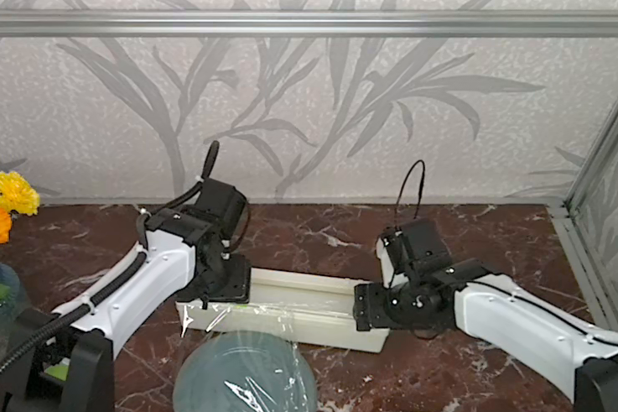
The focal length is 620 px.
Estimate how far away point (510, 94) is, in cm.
109.5
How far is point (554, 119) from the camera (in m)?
1.13
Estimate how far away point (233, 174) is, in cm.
122.1
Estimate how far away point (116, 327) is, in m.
0.57
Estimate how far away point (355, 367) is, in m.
1.00
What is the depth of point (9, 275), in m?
0.98
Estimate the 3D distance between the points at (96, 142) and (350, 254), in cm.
52.1
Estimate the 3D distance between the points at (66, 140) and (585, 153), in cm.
98.9
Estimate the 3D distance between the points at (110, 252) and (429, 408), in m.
0.63
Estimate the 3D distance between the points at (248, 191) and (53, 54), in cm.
44.5
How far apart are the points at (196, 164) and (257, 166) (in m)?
0.12
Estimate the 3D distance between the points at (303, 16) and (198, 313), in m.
0.50
